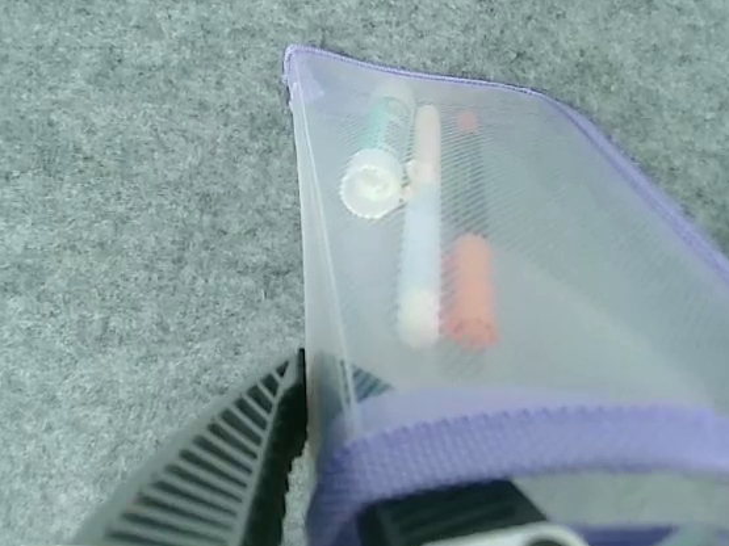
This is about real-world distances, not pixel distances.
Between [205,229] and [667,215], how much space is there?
8.15 inches

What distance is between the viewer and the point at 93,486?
245 mm

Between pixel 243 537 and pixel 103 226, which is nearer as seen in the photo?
pixel 243 537

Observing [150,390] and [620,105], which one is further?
[620,105]

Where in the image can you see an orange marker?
(470, 286)

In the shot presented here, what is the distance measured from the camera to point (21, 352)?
9.59 inches

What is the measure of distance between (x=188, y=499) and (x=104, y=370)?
179mm

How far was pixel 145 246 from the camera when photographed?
25.1cm

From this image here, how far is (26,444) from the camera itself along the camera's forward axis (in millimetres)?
243

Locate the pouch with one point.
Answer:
(528, 286)

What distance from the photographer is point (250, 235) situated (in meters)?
0.256

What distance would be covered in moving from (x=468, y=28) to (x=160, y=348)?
19.7cm

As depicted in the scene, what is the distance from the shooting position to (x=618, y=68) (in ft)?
0.916

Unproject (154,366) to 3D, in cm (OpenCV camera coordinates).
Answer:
(-8.9, 4.0, 24.9)

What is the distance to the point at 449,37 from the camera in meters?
0.270

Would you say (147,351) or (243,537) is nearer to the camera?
(243,537)

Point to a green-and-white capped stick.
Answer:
(377, 154)

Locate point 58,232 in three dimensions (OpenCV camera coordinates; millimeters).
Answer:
(-128, -17, 247)

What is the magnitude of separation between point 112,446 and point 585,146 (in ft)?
0.806

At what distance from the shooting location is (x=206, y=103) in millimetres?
256

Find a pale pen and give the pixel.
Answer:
(419, 238)
